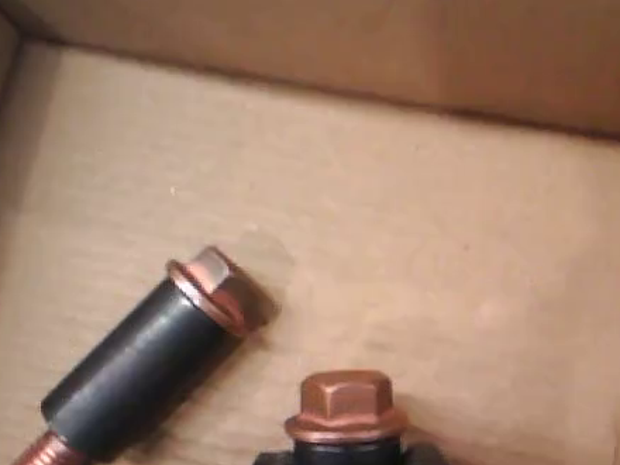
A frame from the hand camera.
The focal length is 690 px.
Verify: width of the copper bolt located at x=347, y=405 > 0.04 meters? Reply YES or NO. NO
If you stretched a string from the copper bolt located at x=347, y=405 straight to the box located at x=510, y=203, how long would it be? 0.061 meters
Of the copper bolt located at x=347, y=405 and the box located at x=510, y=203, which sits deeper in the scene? the box
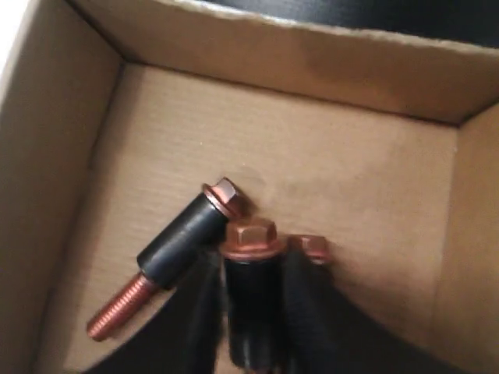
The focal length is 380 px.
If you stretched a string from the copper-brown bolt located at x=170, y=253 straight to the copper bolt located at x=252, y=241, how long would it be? 0.038 meters
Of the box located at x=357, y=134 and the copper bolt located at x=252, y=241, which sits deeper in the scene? the box
